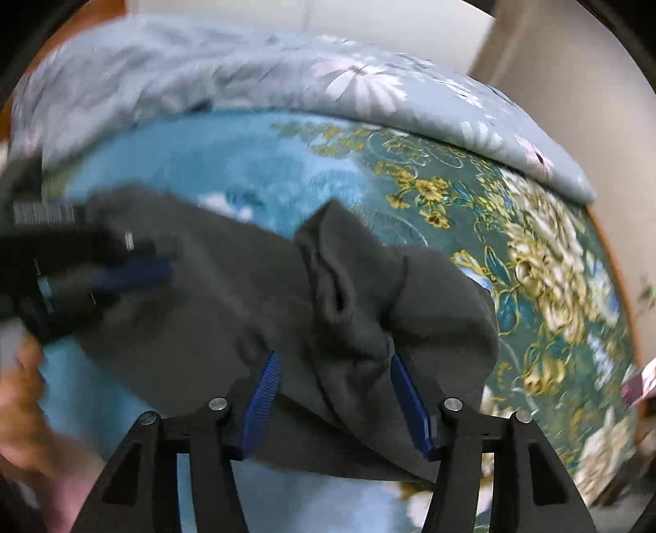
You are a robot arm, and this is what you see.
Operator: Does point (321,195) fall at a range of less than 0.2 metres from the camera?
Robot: No
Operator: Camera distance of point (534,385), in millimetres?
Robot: Roughly 209 millimetres
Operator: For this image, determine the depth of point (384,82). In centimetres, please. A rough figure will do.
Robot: Roughly 35 centimetres
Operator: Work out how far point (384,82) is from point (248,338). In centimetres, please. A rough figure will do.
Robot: Roughly 49 centimetres
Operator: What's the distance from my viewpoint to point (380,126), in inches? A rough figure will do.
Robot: Roughly 15 inches
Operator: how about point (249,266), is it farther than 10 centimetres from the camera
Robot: Yes
